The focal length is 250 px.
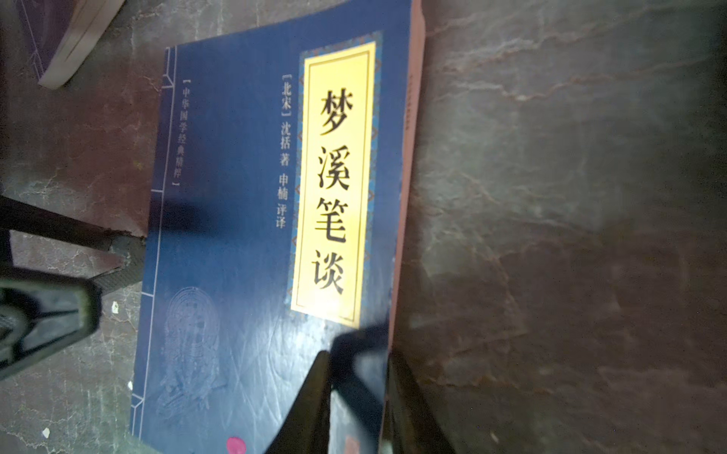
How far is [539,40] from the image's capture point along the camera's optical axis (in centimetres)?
8.4

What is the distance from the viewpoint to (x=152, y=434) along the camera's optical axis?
0.129 m

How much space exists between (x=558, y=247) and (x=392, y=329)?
6.0 cm

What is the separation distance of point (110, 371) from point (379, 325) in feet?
0.601

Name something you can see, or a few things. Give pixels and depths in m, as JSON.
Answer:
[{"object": "cover", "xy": [235, 235], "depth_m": 0.111}]

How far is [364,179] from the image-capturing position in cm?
8.8

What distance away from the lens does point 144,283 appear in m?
0.133

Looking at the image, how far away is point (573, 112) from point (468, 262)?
0.055 metres

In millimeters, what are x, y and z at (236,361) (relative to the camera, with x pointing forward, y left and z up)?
(111, 53, -55)

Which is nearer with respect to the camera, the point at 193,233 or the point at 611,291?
the point at 611,291

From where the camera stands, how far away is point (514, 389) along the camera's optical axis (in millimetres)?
85

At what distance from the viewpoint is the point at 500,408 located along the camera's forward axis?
3.41 inches

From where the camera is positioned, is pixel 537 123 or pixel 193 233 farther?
pixel 193 233

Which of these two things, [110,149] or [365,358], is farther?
[110,149]

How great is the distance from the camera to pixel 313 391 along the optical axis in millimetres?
74

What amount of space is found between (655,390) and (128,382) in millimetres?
240

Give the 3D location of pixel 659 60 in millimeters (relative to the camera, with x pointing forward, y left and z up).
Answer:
(74, -88, 45)

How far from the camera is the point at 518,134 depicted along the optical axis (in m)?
0.086
